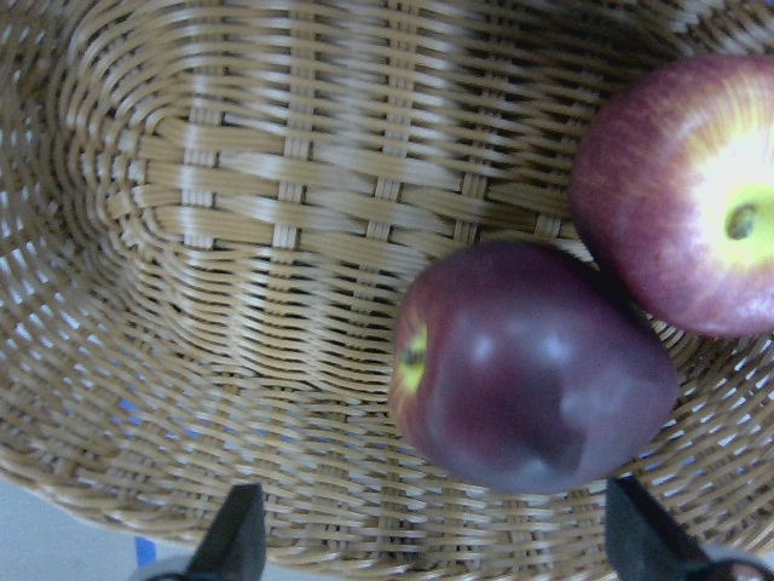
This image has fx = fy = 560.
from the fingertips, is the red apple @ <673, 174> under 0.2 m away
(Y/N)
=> Y
